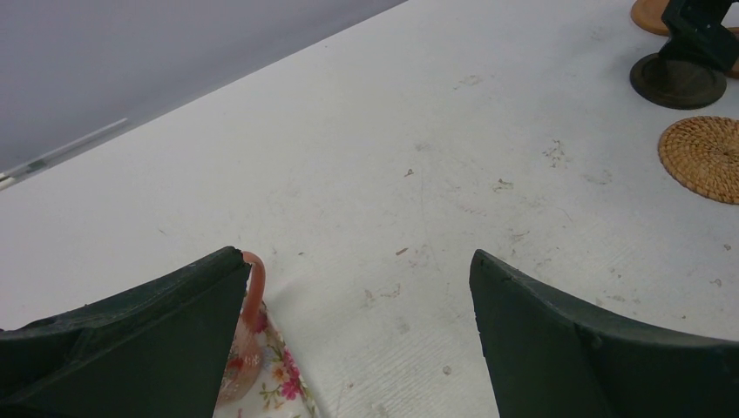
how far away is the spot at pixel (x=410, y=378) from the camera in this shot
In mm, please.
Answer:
294
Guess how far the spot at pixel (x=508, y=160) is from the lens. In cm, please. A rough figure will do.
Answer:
39
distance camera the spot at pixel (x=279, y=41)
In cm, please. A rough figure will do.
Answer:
56
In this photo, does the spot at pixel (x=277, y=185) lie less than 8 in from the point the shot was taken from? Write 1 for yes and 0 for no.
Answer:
0
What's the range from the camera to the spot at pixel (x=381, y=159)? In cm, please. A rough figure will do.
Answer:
42
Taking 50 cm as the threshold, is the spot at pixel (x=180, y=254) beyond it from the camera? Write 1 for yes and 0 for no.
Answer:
0
